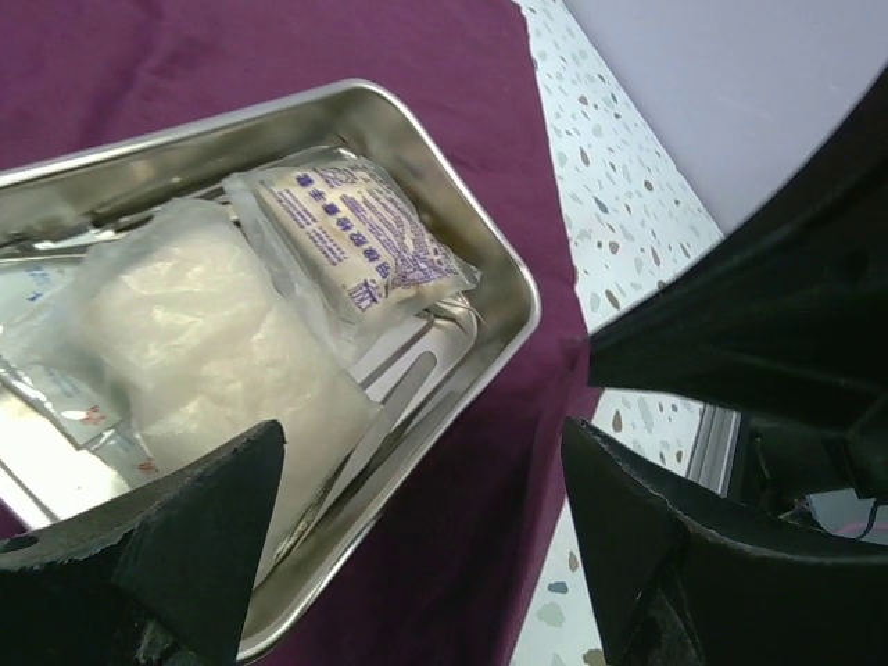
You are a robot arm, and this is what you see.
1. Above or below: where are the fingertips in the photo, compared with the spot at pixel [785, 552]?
In the photo, the fingertips are above the spot at pixel [785, 552].
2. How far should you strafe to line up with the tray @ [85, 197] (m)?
Probably 0.121 m left.
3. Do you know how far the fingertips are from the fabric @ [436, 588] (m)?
0.133 m away.
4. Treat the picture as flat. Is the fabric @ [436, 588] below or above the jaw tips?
In the picture, the fabric @ [436, 588] is below the jaw tips.
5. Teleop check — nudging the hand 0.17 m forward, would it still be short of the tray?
No.
